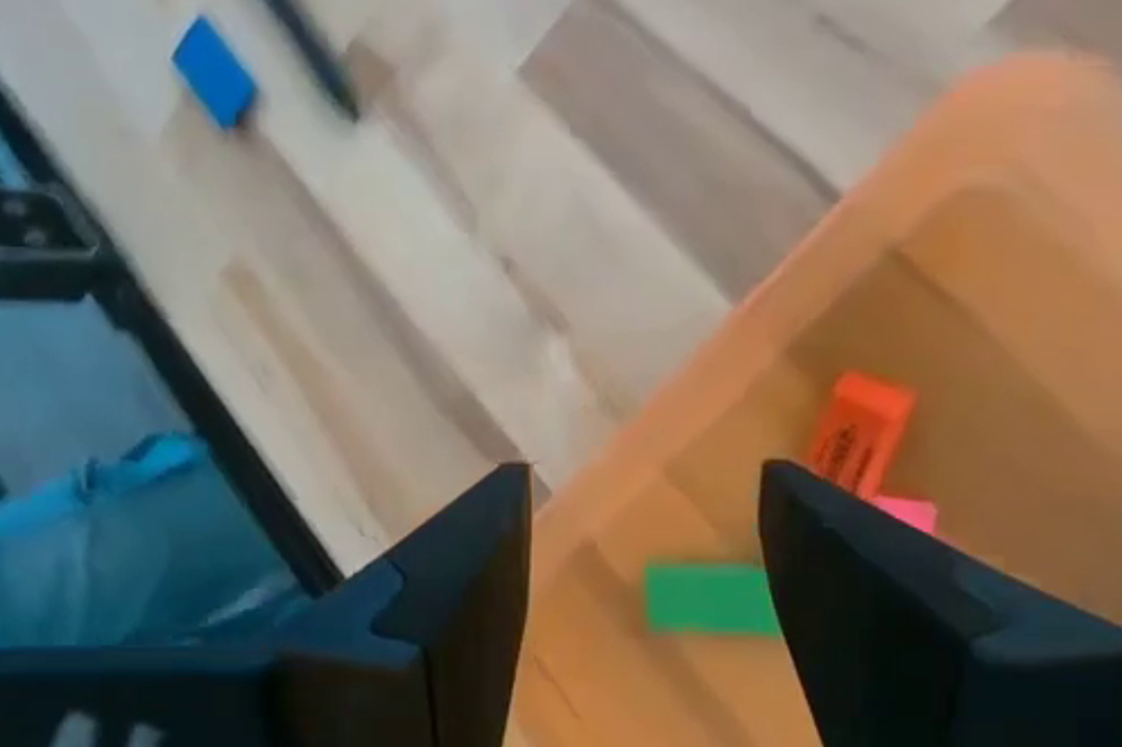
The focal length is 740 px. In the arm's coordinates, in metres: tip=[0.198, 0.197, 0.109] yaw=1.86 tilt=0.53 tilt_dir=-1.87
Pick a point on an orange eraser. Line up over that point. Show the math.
Orange eraser: pixel (865, 419)
Spot straight below the gripper: (798, 402)
Error right in the image: about 0.019 m
Error up in the image: about -0.003 m
Image right, in the arm's axes = (cos(yaw), sin(yaw)) = (cos(1.86), sin(1.86)) = (-0.285, 0.958)
Image up, in the arm's axes = (-sin(yaw), cos(yaw)) = (-0.958, -0.285)
Move = error right * image right + error up * image up = 0.019 * (-0.285, 0.958) + (-0.003) * (-0.958, -0.285) = (-0.003, 0.019) m
Goal = tip + move = (0.198, 0.197) + (-0.003, 0.019) = (0.195, 0.216) m
Distance to move = sqrt((-0.003)^2 + 0.019^2) = 0.019 m
Lined up before moving (within 0.02 m)? 0.019 < 0.02, so yes
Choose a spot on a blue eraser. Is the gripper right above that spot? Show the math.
Blue eraser: pixel (216, 73)
Spot straight below the gripper: (798, 402)
Error right in the image: about -0.231 m
Error up in the image: about 0.122 m
Image right, in the arm's axes = (cos(yaw), sin(yaw)) = (cos(1.86), sin(1.86)) = (-0.285, 0.958)
Image up, in the arm's axes = (-sin(yaw), cos(yaw)) = (-0.958, -0.285)
Move = error right * image right + error up * image up = -0.231 * (-0.285, 0.958) + 0.122 * (-0.958, -0.285) = (-0.051, -0.256) m
Goal = tip + move = (0.198, 0.197) + (-0.051, -0.256) = (0.147, -0.059) m
Distance to move = sqrt((-0.051)^2 + (-0.256)^2) = 0.261 m
Lined up (within 0.02 m)? 0.261 >= 0.02, so no
